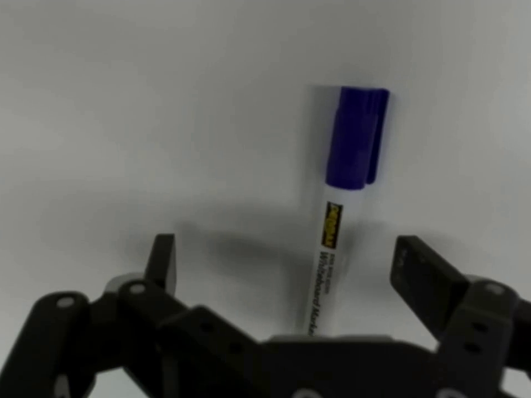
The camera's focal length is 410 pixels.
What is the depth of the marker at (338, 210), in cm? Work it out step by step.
Actual span ≈ 1.6 cm
Edges: (320, 207), (360, 214)
Span in pixels = sqrt((360 - 320)^2 + (214 - 207)^2) = 41 px
Distance from the camera = focal length * actual span / span in pixels = 410 * 1.6 / 41 = 16.0 cm
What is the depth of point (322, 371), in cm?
8.4
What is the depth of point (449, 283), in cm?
12.6
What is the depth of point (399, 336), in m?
0.198
